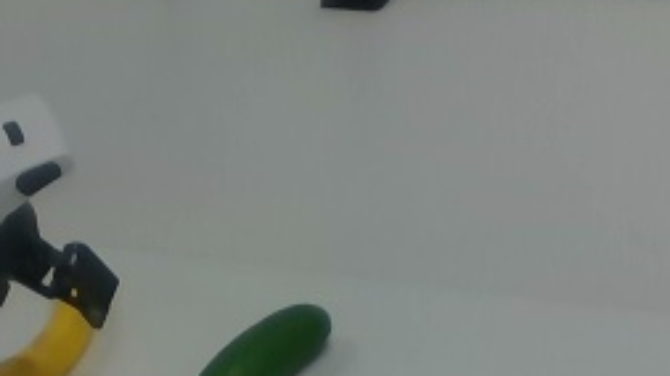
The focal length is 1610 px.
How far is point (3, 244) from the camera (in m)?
1.121
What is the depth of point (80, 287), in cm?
115.7
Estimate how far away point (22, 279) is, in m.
1.174
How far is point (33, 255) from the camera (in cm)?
115.1
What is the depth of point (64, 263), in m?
1.148
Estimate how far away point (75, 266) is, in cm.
114.6
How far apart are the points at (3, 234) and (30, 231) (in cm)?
3.2
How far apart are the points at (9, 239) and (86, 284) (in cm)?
7.1
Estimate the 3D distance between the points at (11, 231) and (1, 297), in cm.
16.2
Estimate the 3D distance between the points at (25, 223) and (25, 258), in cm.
2.6
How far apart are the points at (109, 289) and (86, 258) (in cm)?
4.2
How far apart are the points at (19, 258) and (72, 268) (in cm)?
3.8
